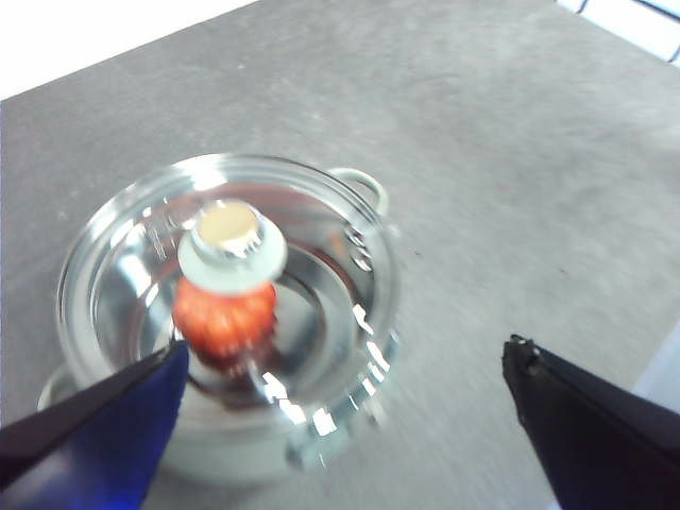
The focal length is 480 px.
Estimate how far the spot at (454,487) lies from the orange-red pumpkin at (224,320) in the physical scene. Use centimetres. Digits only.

23.9

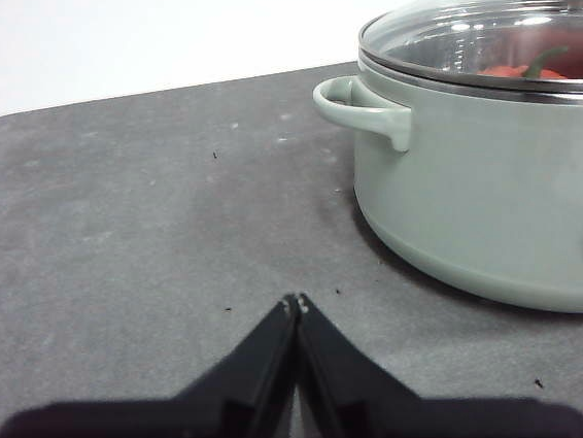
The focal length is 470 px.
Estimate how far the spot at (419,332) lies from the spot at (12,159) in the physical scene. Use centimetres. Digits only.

52.2

